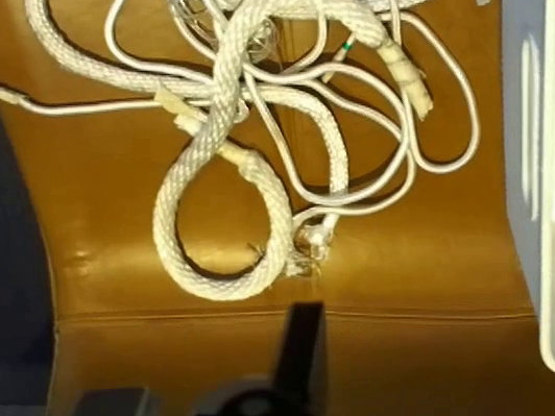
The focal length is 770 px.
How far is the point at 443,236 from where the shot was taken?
591 mm

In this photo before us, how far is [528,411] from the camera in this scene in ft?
1.753

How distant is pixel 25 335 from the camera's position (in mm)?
1695

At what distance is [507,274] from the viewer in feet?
1.928

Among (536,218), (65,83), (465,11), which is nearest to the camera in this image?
(536,218)

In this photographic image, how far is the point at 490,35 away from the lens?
0.505 metres

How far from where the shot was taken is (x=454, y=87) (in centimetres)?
52.9

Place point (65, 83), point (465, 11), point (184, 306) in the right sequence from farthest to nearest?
point (184, 306) → point (65, 83) → point (465, 11)

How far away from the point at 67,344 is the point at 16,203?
954mm

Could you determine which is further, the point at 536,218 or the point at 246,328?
the point at 246,328

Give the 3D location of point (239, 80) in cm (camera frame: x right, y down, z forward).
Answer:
(-2.4, -8.7, 53.9)

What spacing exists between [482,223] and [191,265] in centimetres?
23.9

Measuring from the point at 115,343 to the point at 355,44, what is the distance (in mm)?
310

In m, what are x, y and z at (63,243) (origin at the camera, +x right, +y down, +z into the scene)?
(-0.169, 0.030, 0.650)

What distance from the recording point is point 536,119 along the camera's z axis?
1.245ft

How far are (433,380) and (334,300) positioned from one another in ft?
0.355

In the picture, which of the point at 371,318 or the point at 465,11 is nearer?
the point at 465,11

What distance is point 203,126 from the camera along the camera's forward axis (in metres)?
0.560

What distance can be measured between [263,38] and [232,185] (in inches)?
4.99

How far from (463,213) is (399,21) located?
15.9cm

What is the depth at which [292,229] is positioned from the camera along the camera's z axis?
2.005 ft

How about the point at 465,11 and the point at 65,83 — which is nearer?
the point at 465,11

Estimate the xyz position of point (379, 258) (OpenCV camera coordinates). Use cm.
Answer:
(8.2, 4.0, 61.1)
